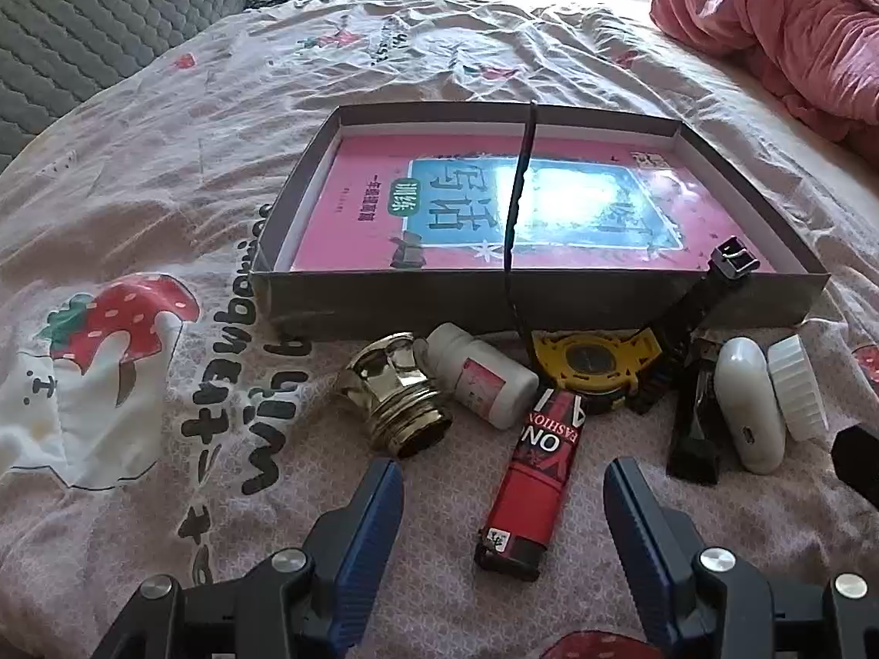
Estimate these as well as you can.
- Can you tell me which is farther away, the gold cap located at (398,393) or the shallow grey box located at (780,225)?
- the shallow grey box
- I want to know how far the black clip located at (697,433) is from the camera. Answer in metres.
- 0.180 m
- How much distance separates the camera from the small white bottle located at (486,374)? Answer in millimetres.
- 184 mm
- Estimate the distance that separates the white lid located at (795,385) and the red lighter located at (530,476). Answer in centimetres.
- 12.3 cm
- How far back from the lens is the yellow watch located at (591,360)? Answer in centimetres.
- 21.3 cm
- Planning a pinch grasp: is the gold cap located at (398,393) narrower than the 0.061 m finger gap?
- yes
